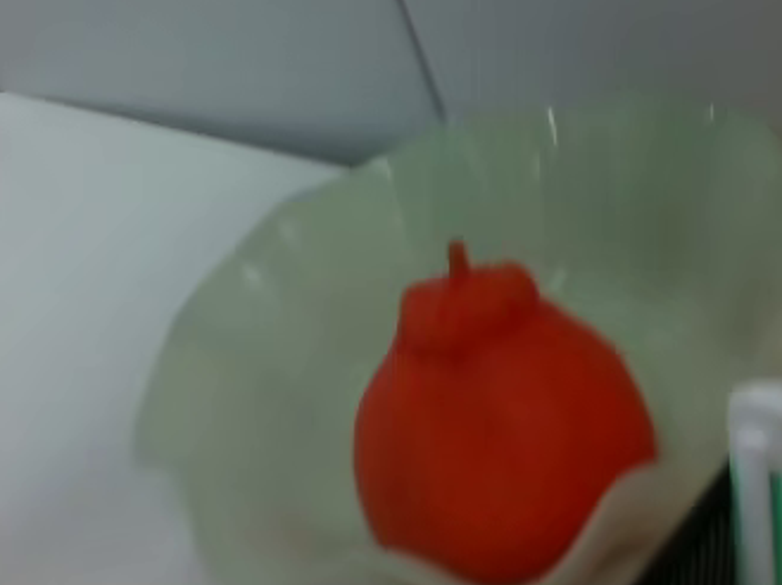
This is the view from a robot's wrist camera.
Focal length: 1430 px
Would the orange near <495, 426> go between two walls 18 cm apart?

yep

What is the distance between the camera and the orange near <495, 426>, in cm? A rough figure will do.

38 cm

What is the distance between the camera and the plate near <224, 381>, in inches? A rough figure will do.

18 in

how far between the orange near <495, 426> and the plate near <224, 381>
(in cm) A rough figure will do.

12 cm

